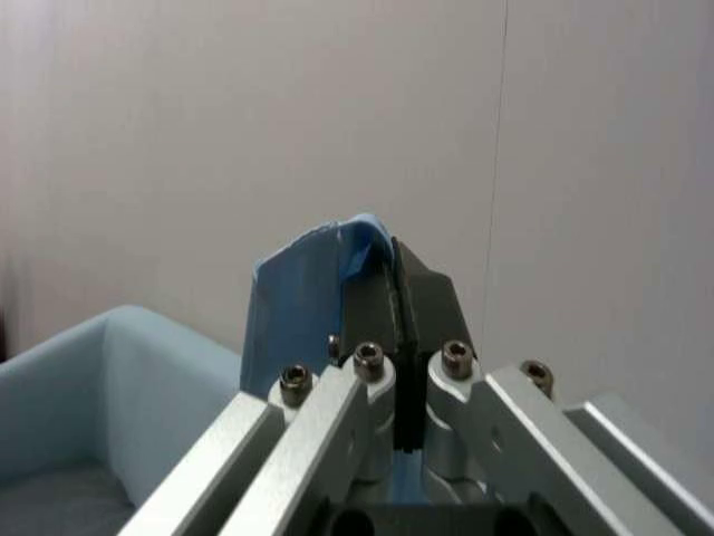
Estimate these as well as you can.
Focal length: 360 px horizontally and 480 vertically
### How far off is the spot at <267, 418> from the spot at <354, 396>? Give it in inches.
0.8

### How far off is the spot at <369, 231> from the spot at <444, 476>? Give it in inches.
2.7

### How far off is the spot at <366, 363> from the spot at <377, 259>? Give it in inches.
2.0

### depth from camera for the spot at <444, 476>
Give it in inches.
3.8

